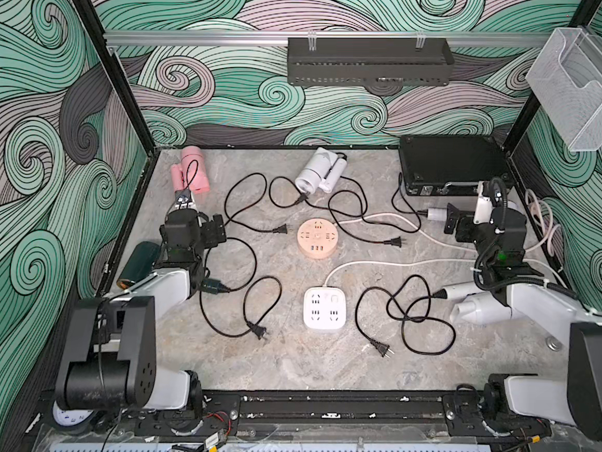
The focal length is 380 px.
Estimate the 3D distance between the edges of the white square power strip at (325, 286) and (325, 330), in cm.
9.6
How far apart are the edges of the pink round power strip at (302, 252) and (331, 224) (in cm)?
10.9
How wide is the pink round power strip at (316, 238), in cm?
10.7
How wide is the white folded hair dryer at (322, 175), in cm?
12.2
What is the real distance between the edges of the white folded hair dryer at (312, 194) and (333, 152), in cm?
15.7
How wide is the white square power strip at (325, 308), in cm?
10.1
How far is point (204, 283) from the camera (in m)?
0.892
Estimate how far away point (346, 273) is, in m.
0.950
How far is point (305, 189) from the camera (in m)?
1.091
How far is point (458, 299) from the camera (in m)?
0.885
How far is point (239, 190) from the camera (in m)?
1.128
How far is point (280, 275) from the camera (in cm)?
95.3
